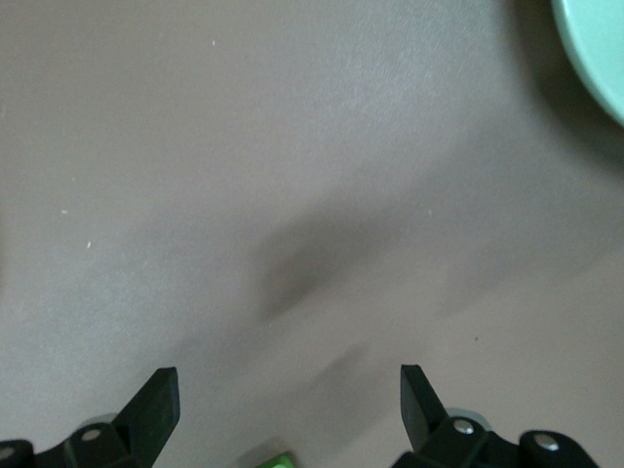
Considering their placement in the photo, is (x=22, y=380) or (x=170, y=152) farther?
(x=22, y=380)

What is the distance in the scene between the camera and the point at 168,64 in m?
0.180

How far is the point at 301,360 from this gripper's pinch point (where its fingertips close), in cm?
4.2

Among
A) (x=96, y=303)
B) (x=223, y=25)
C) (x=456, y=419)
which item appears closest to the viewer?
(x=456, y=419)

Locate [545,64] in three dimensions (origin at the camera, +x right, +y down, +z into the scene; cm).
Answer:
(11.0, -8.1, 17.7)

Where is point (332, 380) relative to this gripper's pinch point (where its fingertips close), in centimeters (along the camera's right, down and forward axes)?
(2.1, 2.0, 4.3)

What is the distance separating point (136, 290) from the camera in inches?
7.83

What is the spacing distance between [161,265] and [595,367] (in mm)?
240

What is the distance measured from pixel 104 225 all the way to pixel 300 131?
112mm

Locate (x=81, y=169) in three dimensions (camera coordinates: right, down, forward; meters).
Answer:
(-0.117, -0.033, 0.188)

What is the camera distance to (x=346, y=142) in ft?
0.609

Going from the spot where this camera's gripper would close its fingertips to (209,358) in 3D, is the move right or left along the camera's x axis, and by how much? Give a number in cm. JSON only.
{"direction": "left", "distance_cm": 4.6}

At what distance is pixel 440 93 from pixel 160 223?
0.153 meters

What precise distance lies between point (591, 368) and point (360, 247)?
0.474 feet

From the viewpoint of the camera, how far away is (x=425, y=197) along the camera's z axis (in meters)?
0.190

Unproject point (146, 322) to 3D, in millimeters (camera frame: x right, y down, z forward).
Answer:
(-90, 47, 202)

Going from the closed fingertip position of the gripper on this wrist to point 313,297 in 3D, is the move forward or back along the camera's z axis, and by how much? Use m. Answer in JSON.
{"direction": "forward", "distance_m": 0.035}

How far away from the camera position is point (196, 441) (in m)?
0.214

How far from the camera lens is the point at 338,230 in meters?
0.193

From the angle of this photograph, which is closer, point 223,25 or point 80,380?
point 223,25

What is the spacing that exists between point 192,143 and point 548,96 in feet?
0.571

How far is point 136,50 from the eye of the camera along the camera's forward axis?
0.179 m

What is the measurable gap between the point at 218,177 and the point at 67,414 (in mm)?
161

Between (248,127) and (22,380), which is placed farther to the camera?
(22,380)

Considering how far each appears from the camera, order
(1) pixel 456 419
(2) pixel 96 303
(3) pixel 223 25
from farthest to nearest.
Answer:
(2) pixel 96 303, (3) pixel 223 25, (1) pixel 456 419

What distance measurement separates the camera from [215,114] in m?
0.184

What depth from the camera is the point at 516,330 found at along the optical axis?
201 millimetres
